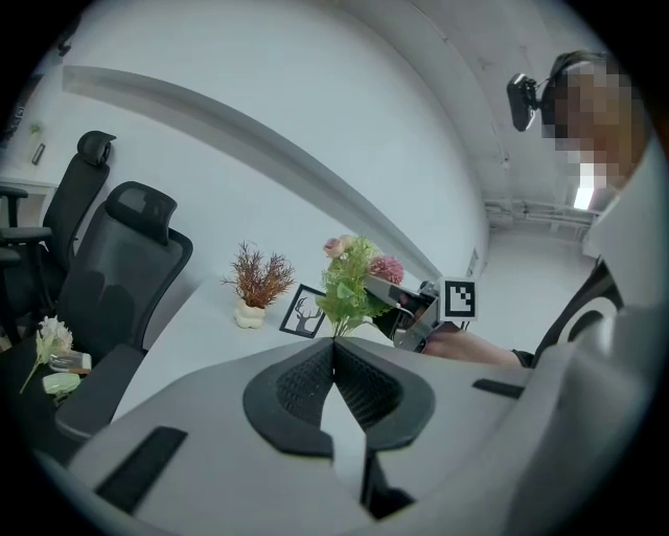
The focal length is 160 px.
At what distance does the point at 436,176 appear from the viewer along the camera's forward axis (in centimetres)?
110.6

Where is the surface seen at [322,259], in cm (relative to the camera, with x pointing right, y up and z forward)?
(-5.9, 3.0, 95.9)

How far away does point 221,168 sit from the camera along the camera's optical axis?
23.90 inches

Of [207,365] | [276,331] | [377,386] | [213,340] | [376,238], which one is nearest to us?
[377,386]

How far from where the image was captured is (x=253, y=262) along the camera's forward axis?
0.444 m

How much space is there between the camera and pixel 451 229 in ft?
4.468

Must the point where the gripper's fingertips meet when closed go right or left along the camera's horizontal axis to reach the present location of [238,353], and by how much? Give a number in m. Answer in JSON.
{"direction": "left", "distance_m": 0.253}

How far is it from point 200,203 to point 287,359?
0.877 meters

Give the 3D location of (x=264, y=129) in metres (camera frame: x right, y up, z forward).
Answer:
(-0.303, 0.609, 0.550)

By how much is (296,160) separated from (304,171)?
75 millimetres

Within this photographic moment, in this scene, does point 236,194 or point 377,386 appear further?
point 236,194

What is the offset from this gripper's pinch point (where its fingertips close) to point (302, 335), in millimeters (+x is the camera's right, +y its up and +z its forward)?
(-128, -236, 491)

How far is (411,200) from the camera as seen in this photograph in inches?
39.47

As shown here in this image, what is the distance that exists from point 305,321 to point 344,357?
1.784 ft

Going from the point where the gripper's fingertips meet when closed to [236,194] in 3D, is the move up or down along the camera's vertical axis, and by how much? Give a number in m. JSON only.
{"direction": "up", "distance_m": 0.399}

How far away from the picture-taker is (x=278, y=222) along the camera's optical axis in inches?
31.46

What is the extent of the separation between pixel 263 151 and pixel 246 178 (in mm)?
174

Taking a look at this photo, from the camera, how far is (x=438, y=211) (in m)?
1.195

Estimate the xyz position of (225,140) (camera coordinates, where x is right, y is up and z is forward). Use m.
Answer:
(-0.534, 0.617, 0.577)

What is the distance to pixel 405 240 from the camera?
3.664ft

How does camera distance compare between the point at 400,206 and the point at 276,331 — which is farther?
the point at 400,206

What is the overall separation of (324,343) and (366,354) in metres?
0.029

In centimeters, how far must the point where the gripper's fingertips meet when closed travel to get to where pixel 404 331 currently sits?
15.6

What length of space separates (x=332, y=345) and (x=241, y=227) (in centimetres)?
80.7

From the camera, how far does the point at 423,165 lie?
101.2 centimetres

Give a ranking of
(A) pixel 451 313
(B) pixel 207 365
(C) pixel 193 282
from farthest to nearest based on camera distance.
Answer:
(C) pixel 193 282 → (B) pixel 207 365 → (A) pixel 451 313

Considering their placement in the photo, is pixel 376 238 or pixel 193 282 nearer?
pixel 193 282
